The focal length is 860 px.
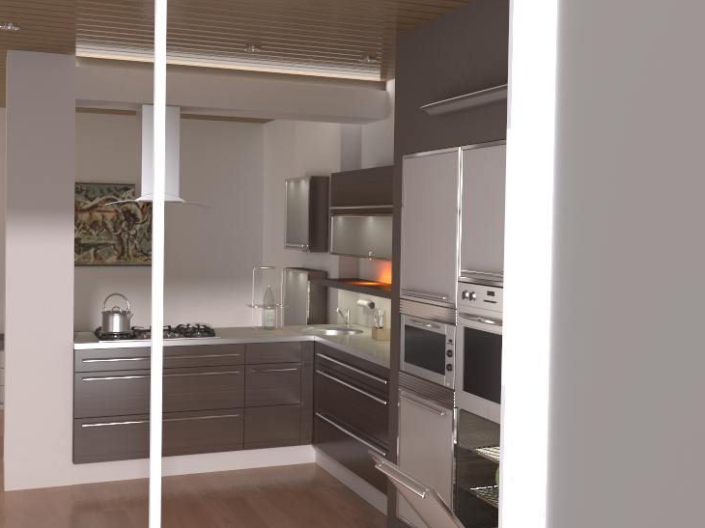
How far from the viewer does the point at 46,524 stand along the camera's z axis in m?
4.67

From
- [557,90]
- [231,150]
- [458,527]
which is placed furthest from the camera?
[231,150]

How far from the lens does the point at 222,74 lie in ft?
18.5

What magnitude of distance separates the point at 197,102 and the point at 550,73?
3473mm

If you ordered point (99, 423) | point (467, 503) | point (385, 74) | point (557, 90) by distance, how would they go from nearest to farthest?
point (557, 90) < point (467, 503) < point (99, 423) < point (385, 74)

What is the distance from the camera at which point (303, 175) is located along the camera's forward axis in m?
7.28

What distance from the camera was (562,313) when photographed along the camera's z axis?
2579mm

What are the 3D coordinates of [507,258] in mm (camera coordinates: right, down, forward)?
(460, -18, 2566)

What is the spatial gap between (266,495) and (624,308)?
126 inches

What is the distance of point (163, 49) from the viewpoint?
6.90ft

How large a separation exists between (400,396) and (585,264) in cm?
211

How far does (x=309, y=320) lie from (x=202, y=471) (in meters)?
1.54

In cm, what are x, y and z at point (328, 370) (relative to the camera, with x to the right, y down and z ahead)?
(-16, 70, 565)

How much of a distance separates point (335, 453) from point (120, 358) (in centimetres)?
150

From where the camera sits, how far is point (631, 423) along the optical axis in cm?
270

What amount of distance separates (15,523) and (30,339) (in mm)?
1121

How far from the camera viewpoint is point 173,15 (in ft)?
13.8

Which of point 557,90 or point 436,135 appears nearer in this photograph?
point 557,90

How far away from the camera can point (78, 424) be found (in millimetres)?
5296

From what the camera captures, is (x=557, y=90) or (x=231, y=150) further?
(x=231, y=150)

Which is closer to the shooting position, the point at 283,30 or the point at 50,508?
the point at 283,30

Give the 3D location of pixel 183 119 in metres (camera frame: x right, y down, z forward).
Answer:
(-1.68, -1.45, 8.46)

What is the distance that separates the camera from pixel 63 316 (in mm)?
5300
